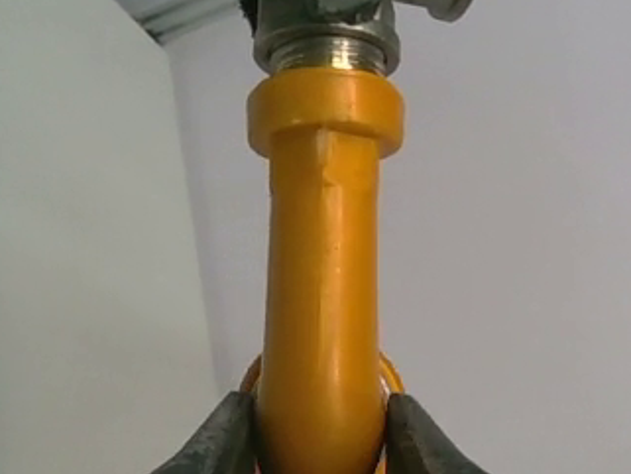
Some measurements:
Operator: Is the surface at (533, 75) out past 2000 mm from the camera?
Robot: No.
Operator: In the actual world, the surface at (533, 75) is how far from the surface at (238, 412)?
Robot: Around 741 mm.
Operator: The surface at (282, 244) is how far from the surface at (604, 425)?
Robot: Around 624 mm.
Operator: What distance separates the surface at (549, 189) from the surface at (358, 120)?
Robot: Around 670 mm.
